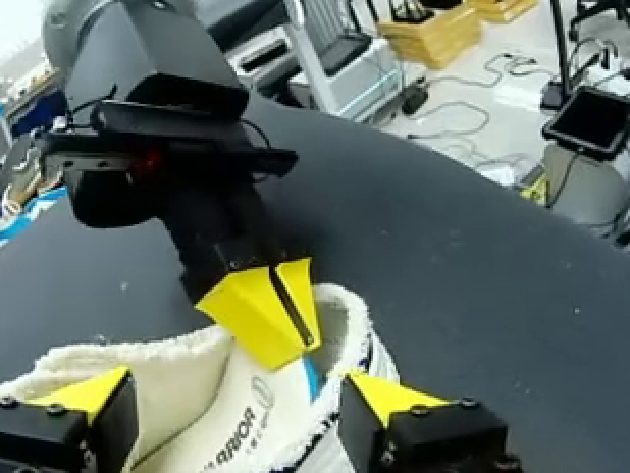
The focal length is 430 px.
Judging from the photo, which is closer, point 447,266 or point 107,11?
point 107,11

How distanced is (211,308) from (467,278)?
142mm

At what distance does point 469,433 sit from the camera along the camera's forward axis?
0.08m

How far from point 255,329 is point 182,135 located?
0.08 metres

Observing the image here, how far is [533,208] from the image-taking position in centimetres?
23.8

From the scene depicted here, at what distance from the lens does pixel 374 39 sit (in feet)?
5.73

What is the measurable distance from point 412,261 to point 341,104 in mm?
1541

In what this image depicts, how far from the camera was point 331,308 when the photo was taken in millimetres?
169

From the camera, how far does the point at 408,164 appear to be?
312mm

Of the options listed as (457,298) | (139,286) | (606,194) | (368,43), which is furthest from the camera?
(368,43)

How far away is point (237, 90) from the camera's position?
18.6 cm

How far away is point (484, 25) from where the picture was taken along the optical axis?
2.24 m

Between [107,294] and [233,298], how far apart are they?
0.24m

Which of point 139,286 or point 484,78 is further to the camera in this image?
point 484,78

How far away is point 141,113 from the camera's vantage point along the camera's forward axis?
0.15 m

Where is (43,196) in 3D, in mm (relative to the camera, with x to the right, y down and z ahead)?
(-755, -109, 1035)

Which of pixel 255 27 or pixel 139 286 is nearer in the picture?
pixel 139 286

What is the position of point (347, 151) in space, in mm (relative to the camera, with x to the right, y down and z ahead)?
(28, -70, 353)

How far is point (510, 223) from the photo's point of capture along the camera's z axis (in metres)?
0.24

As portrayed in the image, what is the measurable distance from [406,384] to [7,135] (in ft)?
14.41

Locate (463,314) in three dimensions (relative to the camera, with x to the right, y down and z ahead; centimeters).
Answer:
(7.7, 4.0, 21.0)

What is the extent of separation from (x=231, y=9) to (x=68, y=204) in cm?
92.7

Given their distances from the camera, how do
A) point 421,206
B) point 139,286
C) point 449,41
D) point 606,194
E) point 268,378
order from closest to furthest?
point 268,378, point 421,206, point 139,286, point 606,194, point 449,41
